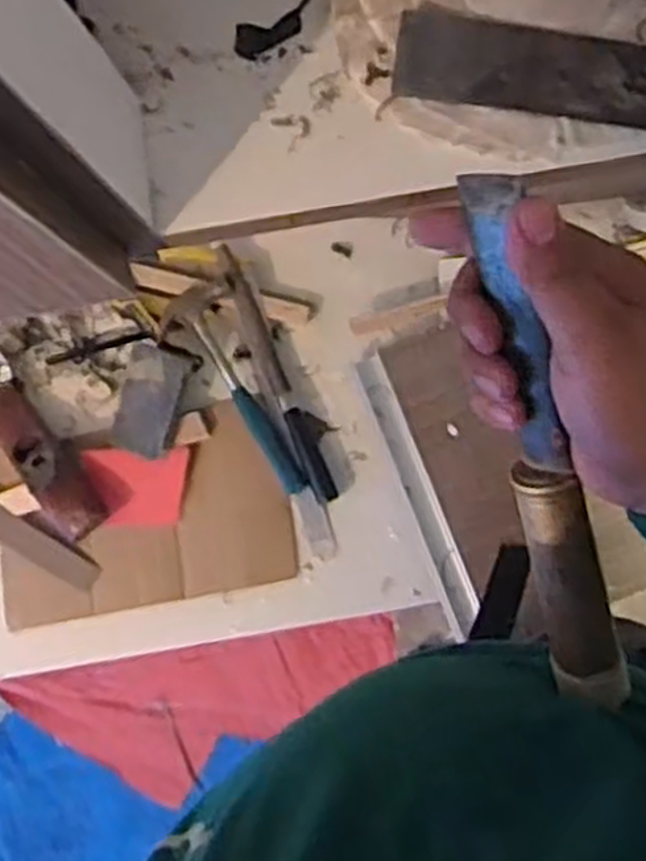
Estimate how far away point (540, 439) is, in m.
0.39
